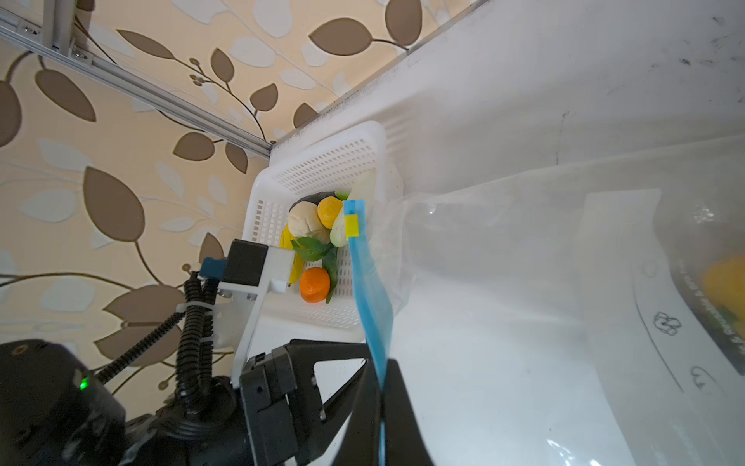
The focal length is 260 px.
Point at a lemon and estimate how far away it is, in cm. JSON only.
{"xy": [330, 206], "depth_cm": 45.6}
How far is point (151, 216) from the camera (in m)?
0.583
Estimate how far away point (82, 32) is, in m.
0.486
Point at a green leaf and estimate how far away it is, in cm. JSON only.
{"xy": [311, 249], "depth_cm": 45.6}
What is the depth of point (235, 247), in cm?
18.7
